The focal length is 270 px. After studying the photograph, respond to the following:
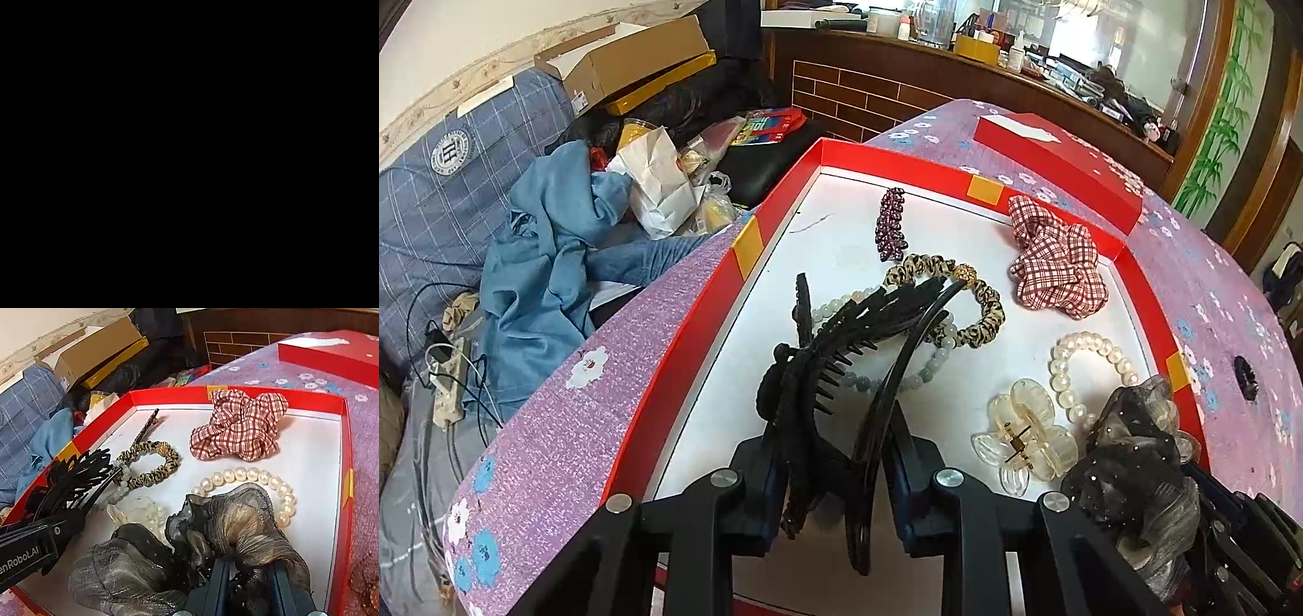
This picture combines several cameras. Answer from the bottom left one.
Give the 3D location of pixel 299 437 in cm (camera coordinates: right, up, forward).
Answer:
(9.7, 2.4, 22.1)

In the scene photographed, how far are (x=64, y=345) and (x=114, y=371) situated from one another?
51.8 cm

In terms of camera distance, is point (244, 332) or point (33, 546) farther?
point (244, 332)

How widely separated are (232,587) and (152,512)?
0.306 ft

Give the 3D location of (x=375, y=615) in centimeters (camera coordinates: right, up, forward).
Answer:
(9.2, -7.8, 9.3)

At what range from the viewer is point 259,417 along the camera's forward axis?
20.2cm

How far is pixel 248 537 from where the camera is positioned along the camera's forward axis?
0.109 metres

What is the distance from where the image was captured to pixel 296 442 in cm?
21.6

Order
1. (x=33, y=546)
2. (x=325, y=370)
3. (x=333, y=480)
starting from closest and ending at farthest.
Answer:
(x=33, y=546), (x=333, y=480), (x=325, y=370)

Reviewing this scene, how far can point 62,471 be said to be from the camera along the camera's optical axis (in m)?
0.204

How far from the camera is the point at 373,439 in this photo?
8.10 inches

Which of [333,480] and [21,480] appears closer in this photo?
[333,480]

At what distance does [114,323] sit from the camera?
0.940m

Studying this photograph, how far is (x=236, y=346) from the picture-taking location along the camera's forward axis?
100.5 cm

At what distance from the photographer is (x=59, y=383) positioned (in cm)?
103.2

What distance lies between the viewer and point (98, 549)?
110mm

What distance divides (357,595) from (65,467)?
22.7 cm

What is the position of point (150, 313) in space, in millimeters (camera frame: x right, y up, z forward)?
(-226, 732, 1151)

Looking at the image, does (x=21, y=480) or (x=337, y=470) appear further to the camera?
(x=21, y=480)

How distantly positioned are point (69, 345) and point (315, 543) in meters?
1.413

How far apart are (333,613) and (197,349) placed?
1301 mm

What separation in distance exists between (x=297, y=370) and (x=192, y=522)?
355 mm

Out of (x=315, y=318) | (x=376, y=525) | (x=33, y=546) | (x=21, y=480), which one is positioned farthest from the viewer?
(x=21, y=480)
